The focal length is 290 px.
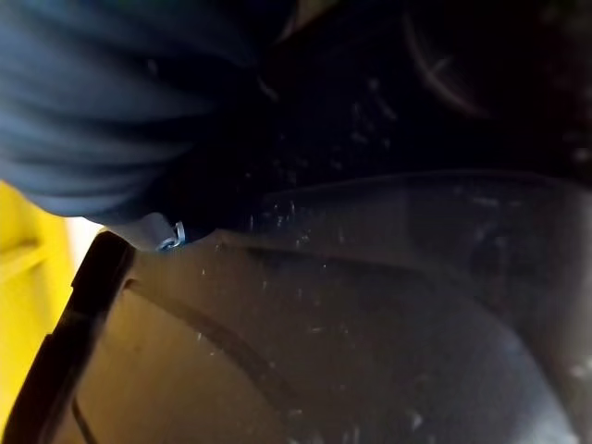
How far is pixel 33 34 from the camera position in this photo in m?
0.060

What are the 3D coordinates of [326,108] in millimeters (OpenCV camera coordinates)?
(14, -41, 94)

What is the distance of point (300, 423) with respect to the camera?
0.089 m

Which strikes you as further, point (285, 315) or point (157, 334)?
point (157, 334)

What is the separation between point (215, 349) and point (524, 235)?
107 mm

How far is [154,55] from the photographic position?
7.2cm

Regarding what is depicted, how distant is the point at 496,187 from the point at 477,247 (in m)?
0.016

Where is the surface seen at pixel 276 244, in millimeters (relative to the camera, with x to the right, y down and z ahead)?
(-2, 3, 109)

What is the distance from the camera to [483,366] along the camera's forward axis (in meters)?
0.071

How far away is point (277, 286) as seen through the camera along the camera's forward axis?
10.7cm

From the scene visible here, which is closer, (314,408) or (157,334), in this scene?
(314,408)

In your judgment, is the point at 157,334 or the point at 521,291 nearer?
the point at 521,291

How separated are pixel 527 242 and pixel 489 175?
0.019 m

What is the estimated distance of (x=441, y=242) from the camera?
3.15 inches

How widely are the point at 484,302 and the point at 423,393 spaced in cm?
2.8

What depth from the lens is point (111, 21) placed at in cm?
6.3

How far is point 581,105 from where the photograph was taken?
6.5 centimetres

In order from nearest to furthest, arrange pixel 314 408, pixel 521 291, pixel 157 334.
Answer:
pixel 521 291 < pixel 314 408 < pixel 157 334

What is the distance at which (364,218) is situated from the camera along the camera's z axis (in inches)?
3.61

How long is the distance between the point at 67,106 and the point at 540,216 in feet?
0.381

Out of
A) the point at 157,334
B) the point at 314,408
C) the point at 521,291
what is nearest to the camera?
the point at 521,291

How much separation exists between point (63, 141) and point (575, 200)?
0.410 feet

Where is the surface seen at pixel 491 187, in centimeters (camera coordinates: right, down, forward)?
(5.3, -1.2, 7.5)
